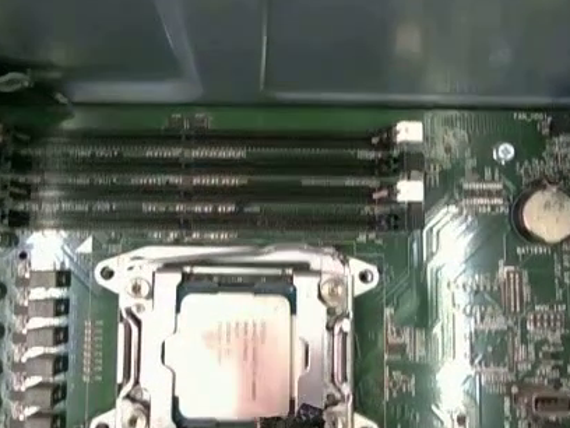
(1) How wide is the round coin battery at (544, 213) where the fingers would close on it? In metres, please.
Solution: 0.023 metres
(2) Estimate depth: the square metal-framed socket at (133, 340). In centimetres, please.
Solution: 19.9 centimetres
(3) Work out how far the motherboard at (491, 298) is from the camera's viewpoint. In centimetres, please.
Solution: 20.4 centimetres
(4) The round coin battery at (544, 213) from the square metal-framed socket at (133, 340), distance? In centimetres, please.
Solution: 15.6 centimetres
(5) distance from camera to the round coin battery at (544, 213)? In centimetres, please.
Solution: 20.1 centimetres
